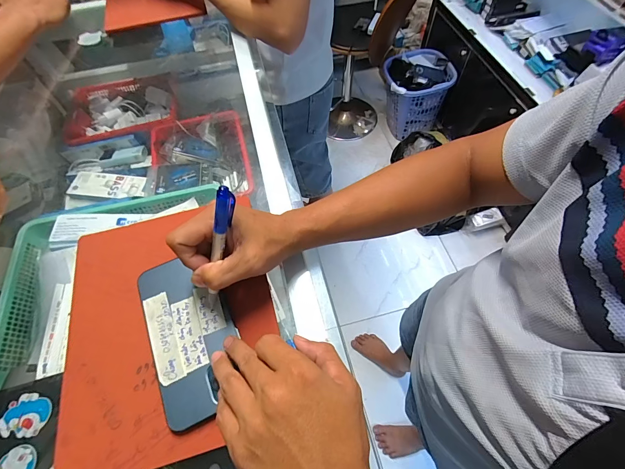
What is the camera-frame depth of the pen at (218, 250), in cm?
28.4
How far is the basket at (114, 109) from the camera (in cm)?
81.8
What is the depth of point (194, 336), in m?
0.30
